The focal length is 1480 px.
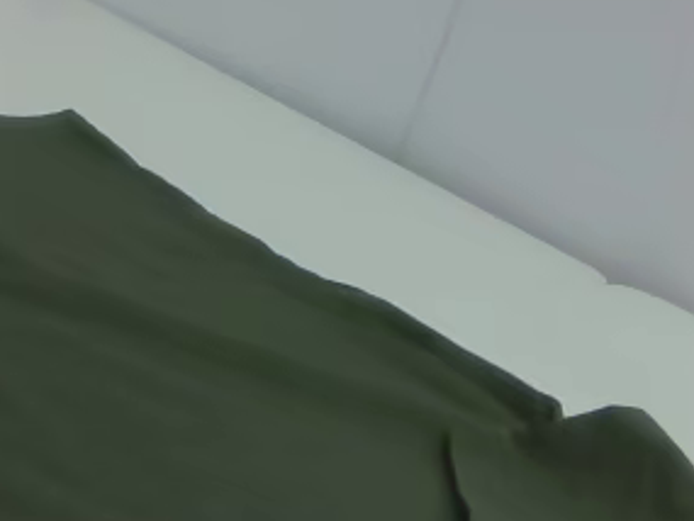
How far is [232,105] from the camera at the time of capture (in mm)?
1079

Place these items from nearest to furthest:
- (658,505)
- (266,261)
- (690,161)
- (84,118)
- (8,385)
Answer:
(8,385), (658,505), (266,261), (84,118), (690,161)

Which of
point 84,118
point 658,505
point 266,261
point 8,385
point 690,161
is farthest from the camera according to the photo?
point 690,161

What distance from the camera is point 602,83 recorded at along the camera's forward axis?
1.022m

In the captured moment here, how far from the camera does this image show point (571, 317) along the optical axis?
855 mm

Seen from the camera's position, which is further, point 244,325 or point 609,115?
point 609,115

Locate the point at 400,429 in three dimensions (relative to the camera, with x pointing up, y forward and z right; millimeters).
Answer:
(-65, 574, 21)

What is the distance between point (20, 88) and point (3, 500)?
1.718 ft

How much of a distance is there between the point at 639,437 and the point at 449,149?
541mm

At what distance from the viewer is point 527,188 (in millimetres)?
1054

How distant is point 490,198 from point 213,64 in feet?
0.901

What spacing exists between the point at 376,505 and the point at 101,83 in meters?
0.554

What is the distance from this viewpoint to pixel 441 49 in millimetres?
1091

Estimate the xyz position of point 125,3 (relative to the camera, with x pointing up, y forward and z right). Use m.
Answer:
(0.217, 1.254, -0.187)

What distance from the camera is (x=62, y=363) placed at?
20.36 inches

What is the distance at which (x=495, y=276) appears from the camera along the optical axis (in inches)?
34.70

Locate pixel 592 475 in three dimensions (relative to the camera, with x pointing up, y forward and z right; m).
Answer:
(-0.081, 0.565, 0.091)

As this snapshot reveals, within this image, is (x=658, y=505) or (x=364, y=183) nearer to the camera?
(x=658, y=505)

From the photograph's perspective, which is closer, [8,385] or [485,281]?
[8,385]

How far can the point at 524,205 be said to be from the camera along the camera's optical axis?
1.056m

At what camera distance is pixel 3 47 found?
3.236ft

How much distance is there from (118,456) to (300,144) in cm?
59.9

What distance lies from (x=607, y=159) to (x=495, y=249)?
0.393ft
